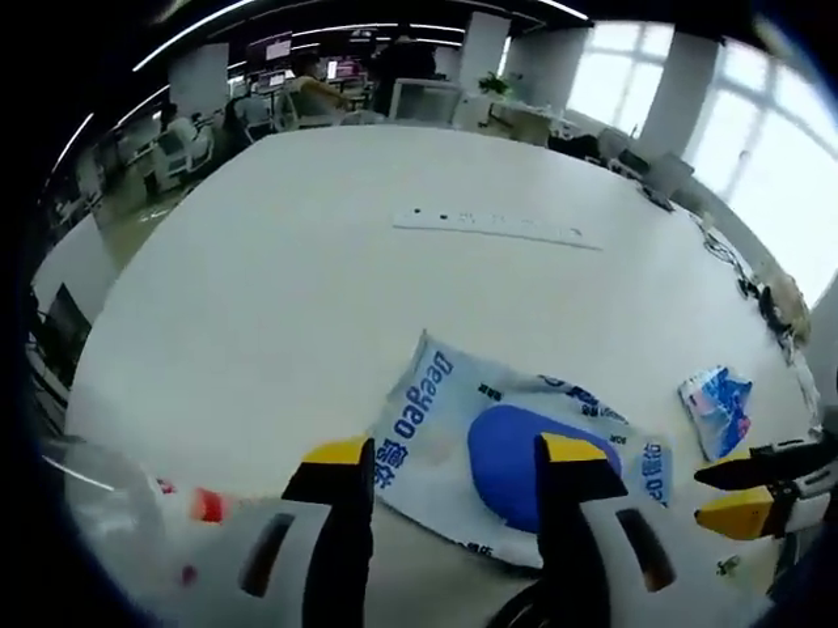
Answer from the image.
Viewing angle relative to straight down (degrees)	40 deg
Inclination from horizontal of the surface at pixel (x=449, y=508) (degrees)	9 deg
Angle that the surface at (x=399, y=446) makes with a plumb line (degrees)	61 deg
